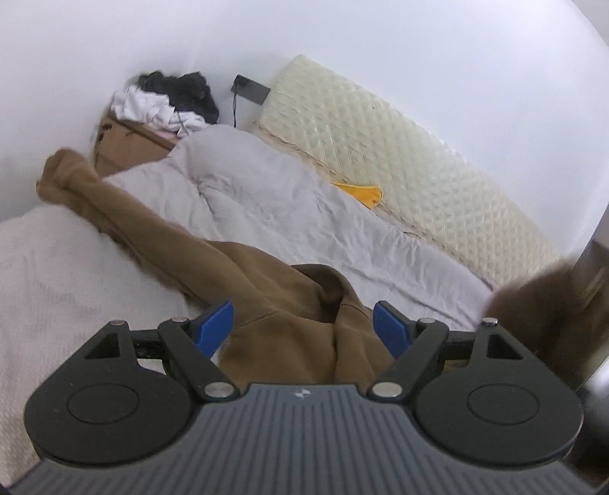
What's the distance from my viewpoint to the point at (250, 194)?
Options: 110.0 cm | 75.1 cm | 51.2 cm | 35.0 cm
75.1 cm
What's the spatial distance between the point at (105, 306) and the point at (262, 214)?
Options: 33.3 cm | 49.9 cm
49.9 cm
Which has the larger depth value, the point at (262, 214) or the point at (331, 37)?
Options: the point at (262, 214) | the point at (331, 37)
the point at (331, 37)
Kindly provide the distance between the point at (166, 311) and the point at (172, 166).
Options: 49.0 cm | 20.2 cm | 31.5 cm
49.0 cm
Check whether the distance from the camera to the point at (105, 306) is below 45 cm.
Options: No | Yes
Yes
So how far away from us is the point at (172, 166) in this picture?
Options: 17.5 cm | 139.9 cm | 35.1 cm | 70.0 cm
70.0 cm
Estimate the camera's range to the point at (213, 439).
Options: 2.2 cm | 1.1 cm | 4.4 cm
4.4 cm
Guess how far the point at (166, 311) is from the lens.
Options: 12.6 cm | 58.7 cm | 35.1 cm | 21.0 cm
35.1 cm
